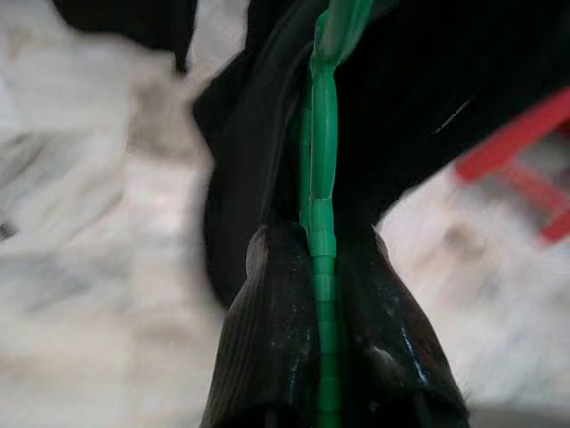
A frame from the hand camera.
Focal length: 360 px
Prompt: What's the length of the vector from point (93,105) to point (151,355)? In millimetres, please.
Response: 634

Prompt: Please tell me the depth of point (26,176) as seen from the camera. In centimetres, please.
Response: 81.8

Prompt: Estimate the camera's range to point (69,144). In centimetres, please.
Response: 86.0

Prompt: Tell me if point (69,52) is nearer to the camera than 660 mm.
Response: No.

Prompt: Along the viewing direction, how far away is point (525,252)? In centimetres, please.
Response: 97.7

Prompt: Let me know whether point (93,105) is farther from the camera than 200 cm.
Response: No.

